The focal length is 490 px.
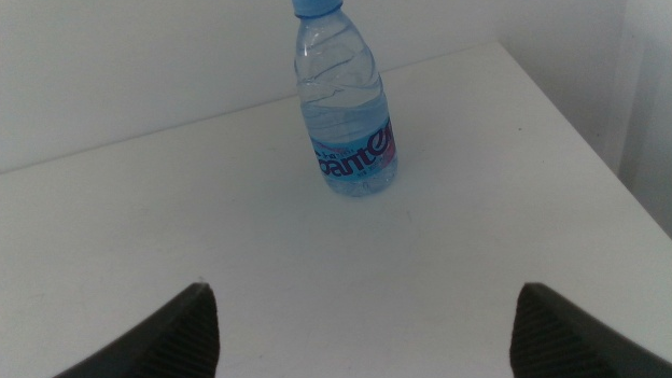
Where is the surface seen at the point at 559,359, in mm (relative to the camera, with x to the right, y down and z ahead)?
(43, 33, 95)

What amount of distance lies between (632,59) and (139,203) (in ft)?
1.784

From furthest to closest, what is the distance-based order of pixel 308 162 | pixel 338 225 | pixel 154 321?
pixel 308 162 > pixel 338 225 > pixel 154 321

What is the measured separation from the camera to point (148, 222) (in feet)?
1.438

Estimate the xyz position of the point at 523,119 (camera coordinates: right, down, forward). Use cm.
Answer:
(16.5, -6.1, 42.7)

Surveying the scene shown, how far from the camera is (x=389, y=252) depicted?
1.146 ft

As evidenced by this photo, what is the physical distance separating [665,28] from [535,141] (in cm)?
20.7

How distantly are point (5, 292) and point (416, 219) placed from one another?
0.343 m

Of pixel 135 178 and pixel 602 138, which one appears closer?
pixel 135 178

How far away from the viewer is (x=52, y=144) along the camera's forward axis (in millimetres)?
568

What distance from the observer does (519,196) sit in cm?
36.0

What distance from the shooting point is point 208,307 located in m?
0.111

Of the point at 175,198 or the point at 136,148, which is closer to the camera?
the point at 175,198

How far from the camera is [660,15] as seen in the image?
47.4cm

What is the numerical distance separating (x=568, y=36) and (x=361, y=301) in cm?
40.7

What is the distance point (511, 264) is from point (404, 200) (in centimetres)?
9.9

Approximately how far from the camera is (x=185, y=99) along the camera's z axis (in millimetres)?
548

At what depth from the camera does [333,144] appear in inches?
14.16

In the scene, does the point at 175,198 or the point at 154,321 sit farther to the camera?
the point at 175,198

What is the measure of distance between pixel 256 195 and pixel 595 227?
266 mm

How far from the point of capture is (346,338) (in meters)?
0.305

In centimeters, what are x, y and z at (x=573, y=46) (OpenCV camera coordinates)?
(26.9, -16.1, 55.2)

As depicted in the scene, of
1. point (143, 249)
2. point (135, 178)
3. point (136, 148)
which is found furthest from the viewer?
point (136, 148)
